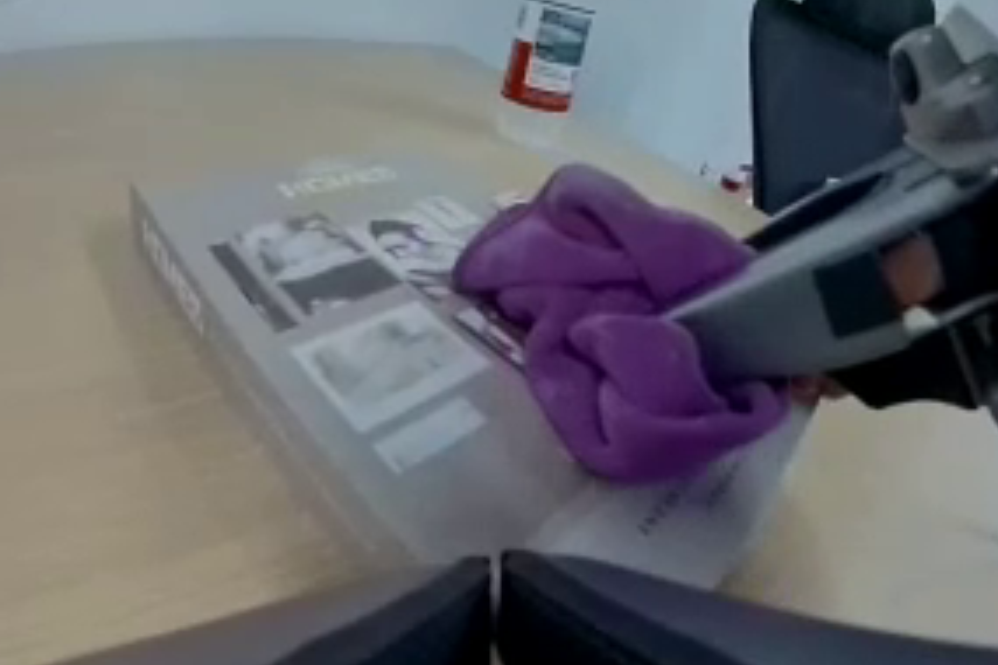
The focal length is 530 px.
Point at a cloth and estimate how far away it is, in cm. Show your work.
Pixel: (579, 267)
Endpoints: (534, 389), (742, 246)
Apparent size = sqrt((742 - 534)^2 + (389 - 246)^2) = 252 px
Physical size ≈ 7.9 cm
Distance = focal length * physical size / apparent size = 530 * 7.9 / 252 = 16.6 cm
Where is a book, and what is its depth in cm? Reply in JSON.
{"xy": [309, 278], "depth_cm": 18.6}
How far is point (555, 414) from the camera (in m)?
0.152
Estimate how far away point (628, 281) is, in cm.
16.1
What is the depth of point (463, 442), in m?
0.141
